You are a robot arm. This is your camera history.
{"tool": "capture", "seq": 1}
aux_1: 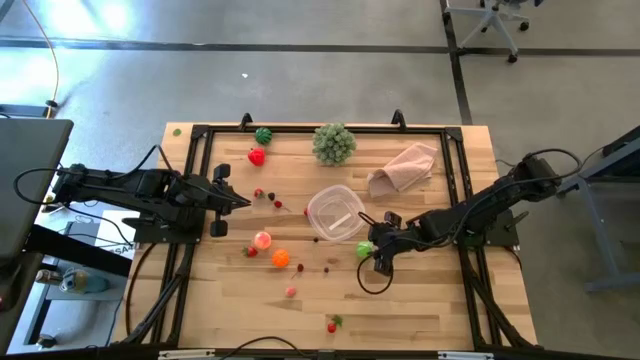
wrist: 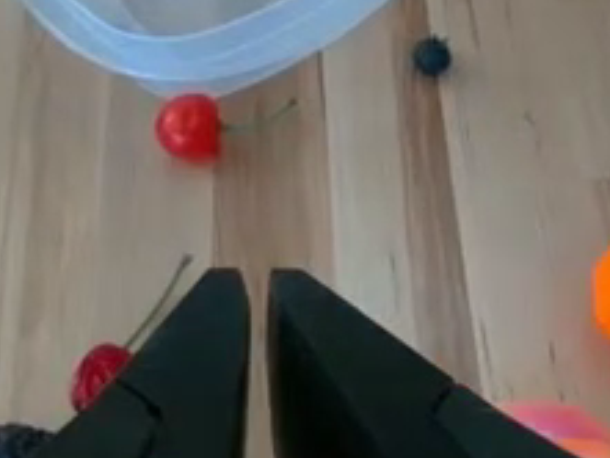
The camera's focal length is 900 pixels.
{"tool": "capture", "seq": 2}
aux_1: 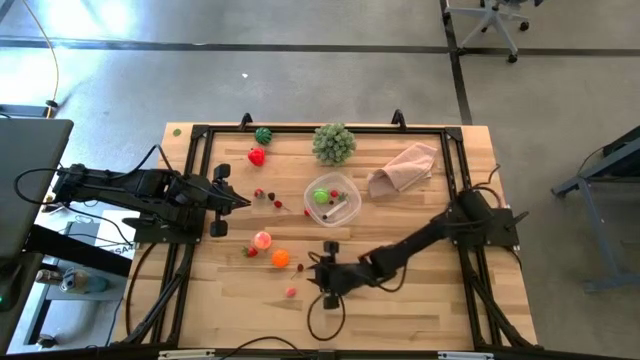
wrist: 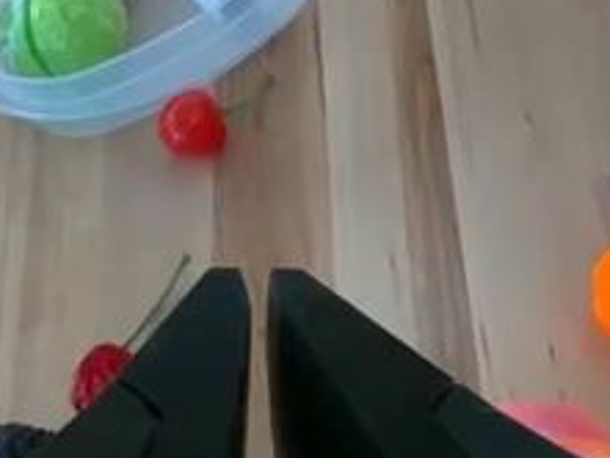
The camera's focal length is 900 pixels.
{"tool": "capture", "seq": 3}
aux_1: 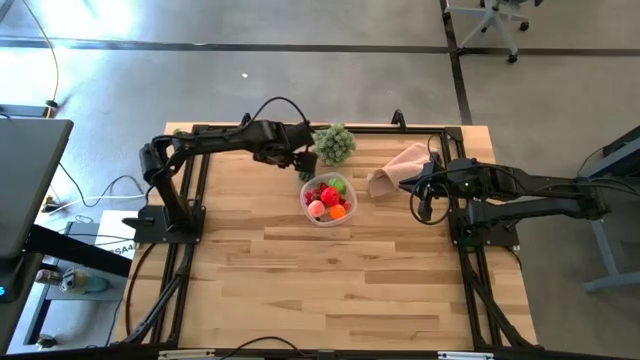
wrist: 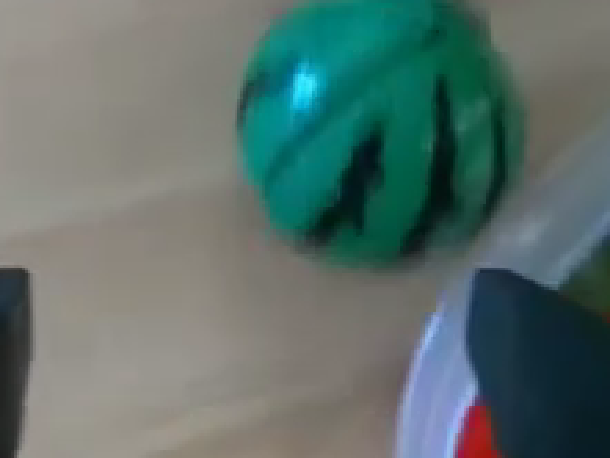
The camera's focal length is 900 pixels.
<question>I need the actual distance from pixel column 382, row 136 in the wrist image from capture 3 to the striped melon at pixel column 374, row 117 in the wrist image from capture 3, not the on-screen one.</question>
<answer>0.2 inches</answer>
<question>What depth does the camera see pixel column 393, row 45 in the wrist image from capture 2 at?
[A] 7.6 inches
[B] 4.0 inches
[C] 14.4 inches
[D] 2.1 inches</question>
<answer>C</answer>
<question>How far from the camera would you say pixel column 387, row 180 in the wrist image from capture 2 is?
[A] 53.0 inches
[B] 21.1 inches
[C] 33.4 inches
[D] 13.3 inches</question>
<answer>D</answer>
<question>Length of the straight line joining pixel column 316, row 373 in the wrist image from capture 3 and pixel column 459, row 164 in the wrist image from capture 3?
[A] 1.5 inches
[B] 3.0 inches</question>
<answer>B</answer>
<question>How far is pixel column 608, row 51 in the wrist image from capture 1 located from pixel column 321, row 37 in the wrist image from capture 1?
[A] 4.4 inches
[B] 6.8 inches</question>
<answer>A</answer>
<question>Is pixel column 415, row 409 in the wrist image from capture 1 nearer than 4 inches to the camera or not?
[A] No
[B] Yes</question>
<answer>B</answer>
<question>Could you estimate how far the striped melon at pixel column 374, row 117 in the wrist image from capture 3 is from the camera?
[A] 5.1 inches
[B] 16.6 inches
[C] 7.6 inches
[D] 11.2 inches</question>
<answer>C</answer>
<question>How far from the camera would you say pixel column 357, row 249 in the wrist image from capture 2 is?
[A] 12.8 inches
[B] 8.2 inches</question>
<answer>A</answer>
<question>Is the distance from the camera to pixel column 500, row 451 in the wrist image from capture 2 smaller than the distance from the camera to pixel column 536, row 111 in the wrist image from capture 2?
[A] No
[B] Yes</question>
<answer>B</answer>
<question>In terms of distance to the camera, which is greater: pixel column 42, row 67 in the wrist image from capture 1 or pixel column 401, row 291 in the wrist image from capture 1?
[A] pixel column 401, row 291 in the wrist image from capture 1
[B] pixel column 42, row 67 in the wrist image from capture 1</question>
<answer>B</answer>
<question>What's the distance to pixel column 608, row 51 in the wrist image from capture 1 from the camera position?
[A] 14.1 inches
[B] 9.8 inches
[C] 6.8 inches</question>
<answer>A</answer>
